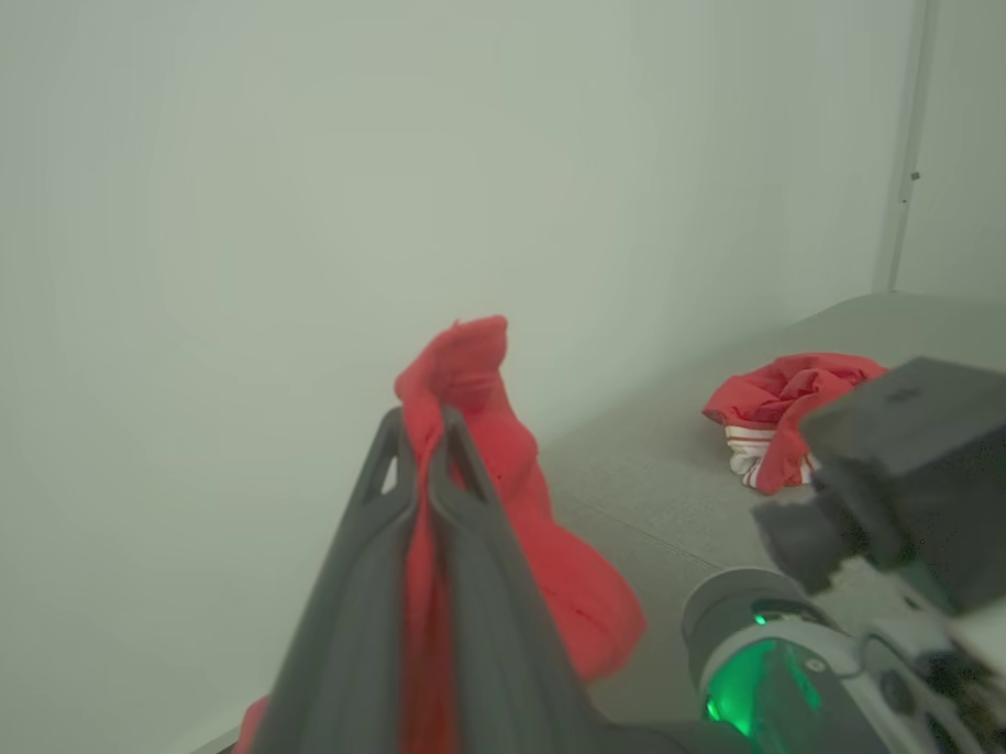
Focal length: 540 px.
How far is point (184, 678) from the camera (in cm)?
60.0
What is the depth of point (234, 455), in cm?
56.2
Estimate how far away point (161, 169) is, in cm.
45.0
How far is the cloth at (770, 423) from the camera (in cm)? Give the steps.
Actual size ≈ 14.3 cm
Endpoints: (737, 473), (818, 353)
Apparent size = √((818 − 737)² + (473 − 353)²) = 145 px
Distance from the camera = focal length × actual size / apparent size = 540 × 14.3 / 145 = 53.3 cm
